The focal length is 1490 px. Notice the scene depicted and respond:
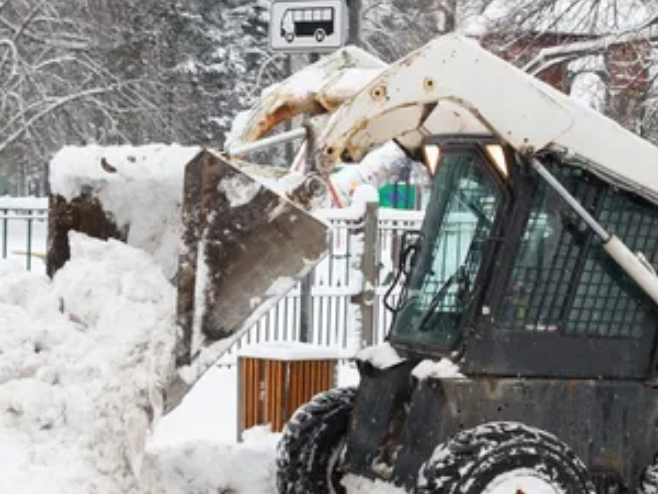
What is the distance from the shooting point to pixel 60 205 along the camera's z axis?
6848 mm

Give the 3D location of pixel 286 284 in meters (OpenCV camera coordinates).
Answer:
(-0.18, 0.16, 6.30)

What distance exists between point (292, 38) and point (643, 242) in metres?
2.72

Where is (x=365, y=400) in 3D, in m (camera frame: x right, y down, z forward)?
(0.17, 0.74, 7.19)

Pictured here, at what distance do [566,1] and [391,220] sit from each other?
544 centimetres

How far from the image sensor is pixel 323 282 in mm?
13722

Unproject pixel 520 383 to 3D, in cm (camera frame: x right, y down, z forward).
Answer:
(87, 62, 669)

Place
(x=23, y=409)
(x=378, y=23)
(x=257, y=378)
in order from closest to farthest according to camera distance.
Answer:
(x=23, y=409), (x=257, y=378), (x=378, y=23)

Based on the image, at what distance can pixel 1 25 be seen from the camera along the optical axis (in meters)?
33.6

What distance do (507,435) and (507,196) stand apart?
1.14m

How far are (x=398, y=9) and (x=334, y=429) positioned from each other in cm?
3367

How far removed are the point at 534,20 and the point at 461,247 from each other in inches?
444

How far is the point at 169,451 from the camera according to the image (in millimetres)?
7805

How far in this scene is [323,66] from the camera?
743 centimetres

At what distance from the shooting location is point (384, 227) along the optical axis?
13.6 meters

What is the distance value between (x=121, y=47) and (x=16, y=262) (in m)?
33.6

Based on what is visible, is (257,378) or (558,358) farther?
(257,378)

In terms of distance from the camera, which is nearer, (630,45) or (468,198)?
(468,198)

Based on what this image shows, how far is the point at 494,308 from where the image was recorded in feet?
21.9

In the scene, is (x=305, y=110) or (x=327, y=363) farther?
(x=327, y=363)

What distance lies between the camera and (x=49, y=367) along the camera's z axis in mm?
6260

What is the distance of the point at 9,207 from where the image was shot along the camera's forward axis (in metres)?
12.6

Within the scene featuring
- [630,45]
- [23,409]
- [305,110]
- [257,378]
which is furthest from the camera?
[630,45]
